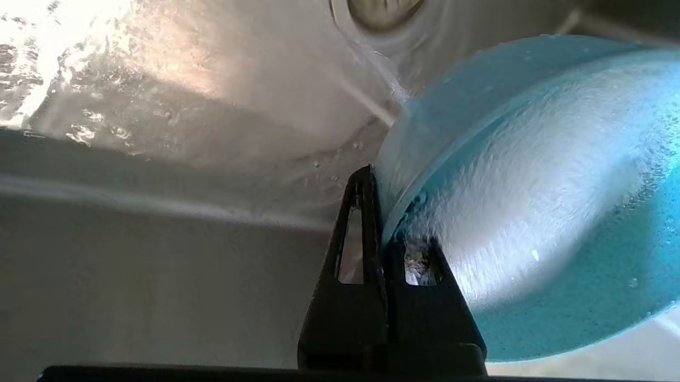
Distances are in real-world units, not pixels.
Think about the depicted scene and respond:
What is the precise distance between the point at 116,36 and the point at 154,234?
0.16 m

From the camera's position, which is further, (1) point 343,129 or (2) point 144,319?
(1) point 343,129

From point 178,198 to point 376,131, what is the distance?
213mm

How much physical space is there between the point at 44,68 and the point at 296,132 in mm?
187

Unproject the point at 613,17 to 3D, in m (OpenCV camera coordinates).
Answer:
(0.284, -0.187, 0.356)

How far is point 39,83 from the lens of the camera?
0.22m

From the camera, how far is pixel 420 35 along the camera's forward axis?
1.068 feet

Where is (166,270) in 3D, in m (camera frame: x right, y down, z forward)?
(-0.145, 0.062, 0.284)

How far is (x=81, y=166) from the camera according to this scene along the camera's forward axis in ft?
0.85

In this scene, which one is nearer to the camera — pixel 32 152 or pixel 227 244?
pixel 32 152

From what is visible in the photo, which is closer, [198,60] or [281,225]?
[198,60]

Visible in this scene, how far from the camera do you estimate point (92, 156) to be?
259 millimetres

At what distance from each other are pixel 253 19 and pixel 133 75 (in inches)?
3.64

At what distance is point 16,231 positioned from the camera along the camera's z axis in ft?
0.79

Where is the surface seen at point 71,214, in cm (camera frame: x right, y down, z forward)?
(-21.2, 1.4, 26.9)

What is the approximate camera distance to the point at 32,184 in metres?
0.25

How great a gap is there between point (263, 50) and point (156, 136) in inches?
4.26

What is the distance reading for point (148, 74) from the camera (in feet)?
0.79

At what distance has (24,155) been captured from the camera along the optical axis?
23.9 centimetres

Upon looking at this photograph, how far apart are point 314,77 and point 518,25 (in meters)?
0.24

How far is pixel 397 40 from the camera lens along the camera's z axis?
0.32m
